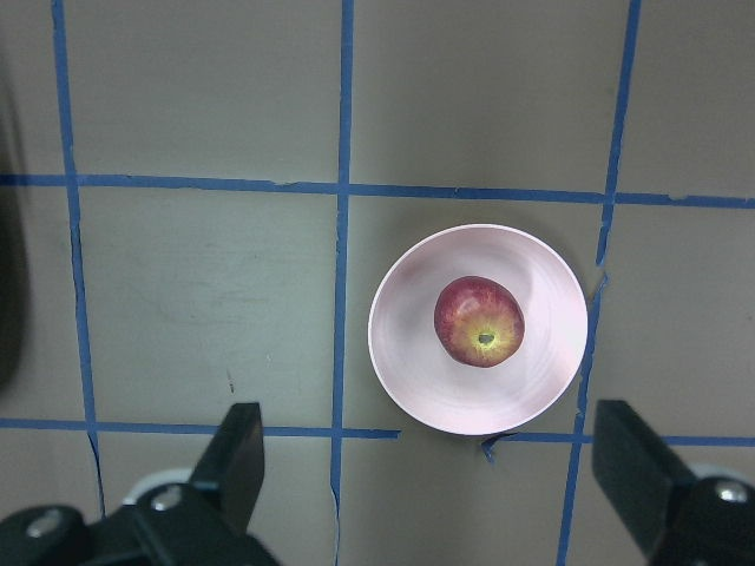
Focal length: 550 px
Does the apple at column 478, row 315 measure less than 9.8 centimeters from side to side? True or false? Answer: true
Find the true width of the bowl at column 457, row 397. Use cm. Digits only. Answer: 19.4
Tell me how far it is between the bowl at column 457, row 397 and the apple at column 478, row 315. Use cm. Digits only. Answer: 11.9
